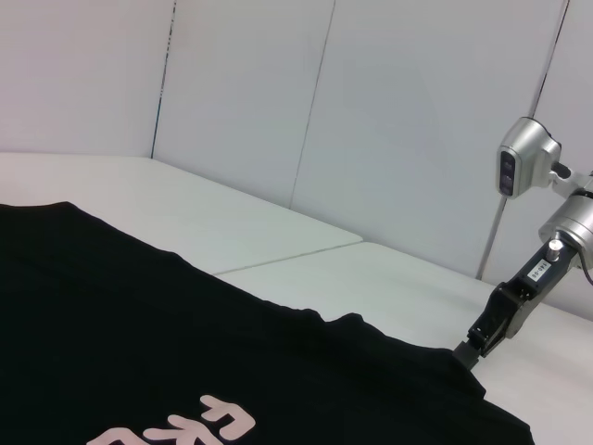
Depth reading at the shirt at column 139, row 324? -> The camera is 497 mm from the shirt at column 139, row 324.
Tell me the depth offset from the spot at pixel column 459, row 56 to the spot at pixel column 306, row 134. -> Close to 157 mm.
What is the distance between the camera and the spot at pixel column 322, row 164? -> The camera is 1054 mm from the spot at pixel column 322, row 164.
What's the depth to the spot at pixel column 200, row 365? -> Maybe 455 mm.
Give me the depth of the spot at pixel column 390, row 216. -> Maybe 995 mm.
